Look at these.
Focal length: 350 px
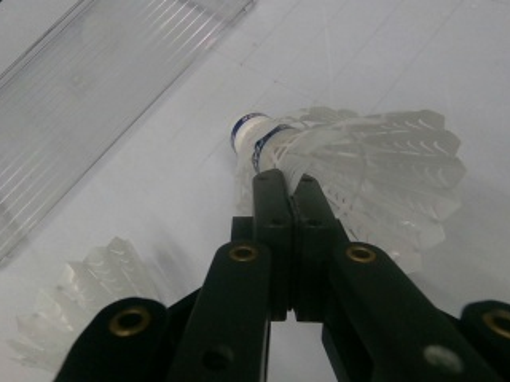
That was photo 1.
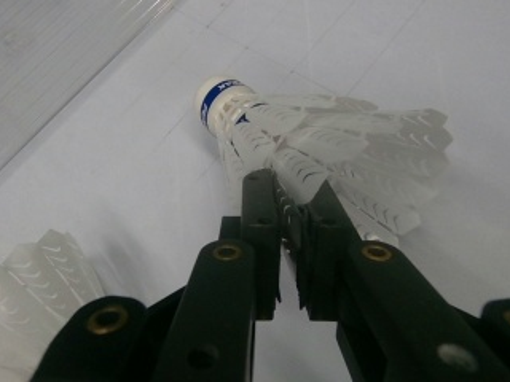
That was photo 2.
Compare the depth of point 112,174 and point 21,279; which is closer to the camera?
Point 21,279
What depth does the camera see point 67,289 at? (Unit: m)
About 0.113 m
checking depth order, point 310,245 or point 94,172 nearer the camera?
Point 310,245
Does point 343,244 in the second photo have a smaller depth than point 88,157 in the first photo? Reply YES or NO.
YES
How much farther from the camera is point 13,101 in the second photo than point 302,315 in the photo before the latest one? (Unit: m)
0.119 m
